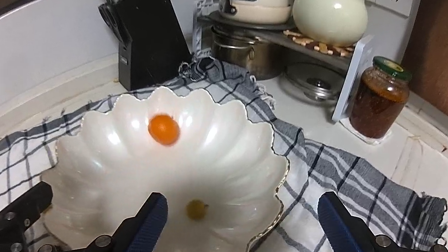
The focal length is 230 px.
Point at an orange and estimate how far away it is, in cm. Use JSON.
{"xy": [162, 128], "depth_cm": 31.3}
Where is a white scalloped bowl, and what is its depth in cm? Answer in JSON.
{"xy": [223, 162], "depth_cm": 30.6}
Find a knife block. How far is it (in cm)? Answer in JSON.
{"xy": [144, 24], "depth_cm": 36.6}
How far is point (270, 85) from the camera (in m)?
0.517
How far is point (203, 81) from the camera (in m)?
0.486
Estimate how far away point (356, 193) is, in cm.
29.1
